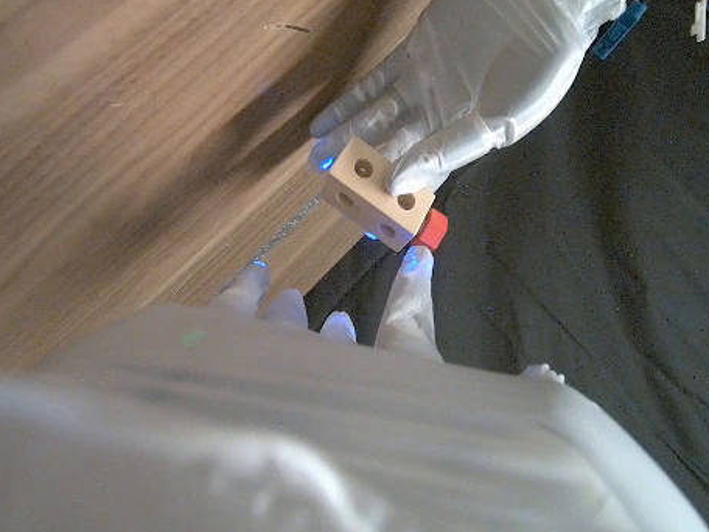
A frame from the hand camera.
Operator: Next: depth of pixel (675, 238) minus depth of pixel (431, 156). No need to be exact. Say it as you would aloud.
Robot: forty-six centimetres
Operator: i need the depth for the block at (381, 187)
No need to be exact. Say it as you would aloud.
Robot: twenty-three centimetres
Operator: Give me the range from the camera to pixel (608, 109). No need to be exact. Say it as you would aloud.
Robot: seventy-five centimetres
